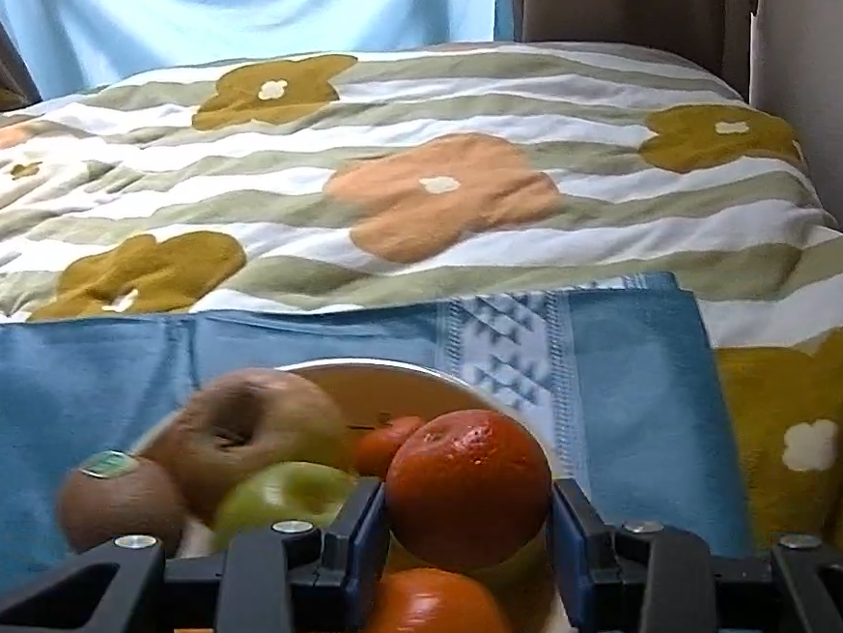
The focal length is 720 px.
Q: What gripper opening do I need for the mandarin? Answer in millimeters.
A: 32 mm.
Q: Which sits further from the lens, the kiwi or the mandarin?
A: The kiwi.
Q: what is distance between the kiwi seen at (120, 498) and the floral quilt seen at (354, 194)
Answer in millimeters.
A: 691 mm.
